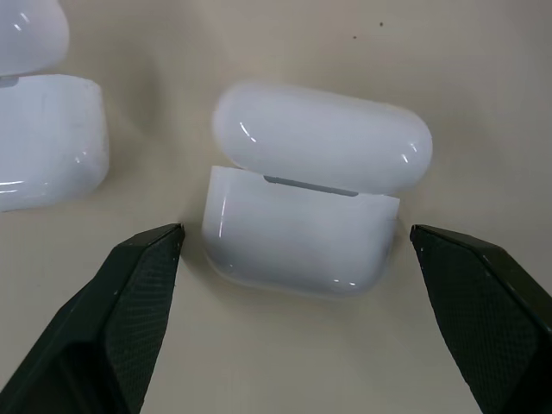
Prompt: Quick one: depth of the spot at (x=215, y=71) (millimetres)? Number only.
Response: 89

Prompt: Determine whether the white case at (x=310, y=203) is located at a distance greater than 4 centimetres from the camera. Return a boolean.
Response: true

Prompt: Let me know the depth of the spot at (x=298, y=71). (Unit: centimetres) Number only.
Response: 8.7

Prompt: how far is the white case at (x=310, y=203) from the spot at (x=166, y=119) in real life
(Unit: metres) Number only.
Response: 0.045

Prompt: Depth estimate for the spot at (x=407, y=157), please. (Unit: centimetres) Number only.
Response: 8.1

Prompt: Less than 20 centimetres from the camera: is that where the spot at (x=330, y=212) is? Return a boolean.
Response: true

